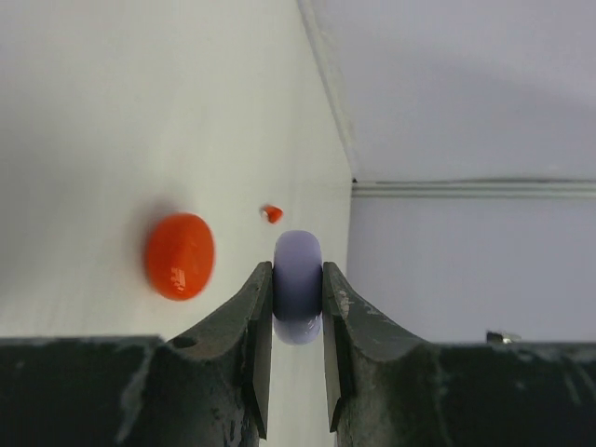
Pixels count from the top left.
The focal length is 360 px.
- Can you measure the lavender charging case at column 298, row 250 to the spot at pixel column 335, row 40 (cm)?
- 43.6 cm
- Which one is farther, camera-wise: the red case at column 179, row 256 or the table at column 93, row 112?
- the red case
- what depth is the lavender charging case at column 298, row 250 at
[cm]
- 14.3 cm
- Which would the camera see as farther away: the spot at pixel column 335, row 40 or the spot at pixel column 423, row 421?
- the spot at pixel column 335, row 40
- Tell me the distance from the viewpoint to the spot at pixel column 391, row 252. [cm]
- 89.4 cm
